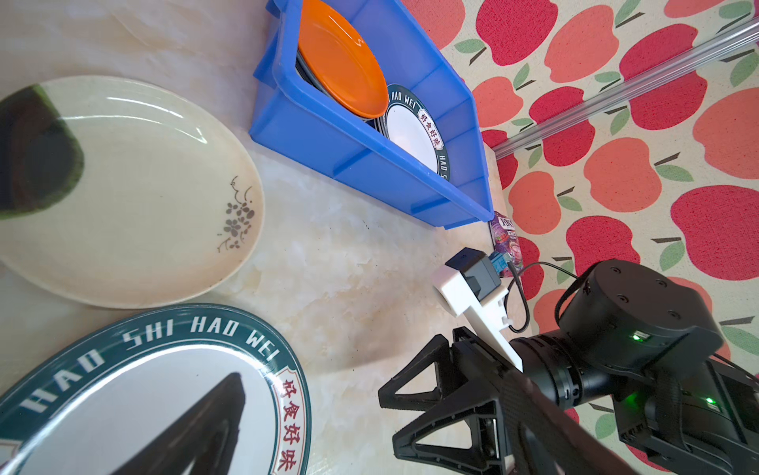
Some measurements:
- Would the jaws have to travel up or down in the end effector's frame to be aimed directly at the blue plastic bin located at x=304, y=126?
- up
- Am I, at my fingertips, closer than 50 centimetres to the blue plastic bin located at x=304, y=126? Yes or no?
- yes
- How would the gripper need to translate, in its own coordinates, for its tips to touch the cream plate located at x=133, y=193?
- 16.5 centimetres left, 2.7 centimetres up, 11.7 centimetres forward
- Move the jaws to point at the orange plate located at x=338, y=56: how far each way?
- 4.2 centimetres left, 12.4 centimetres up
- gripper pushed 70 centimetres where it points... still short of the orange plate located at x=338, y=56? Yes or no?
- no
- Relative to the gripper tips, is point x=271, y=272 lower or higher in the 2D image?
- higher
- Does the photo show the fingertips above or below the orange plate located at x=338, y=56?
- below
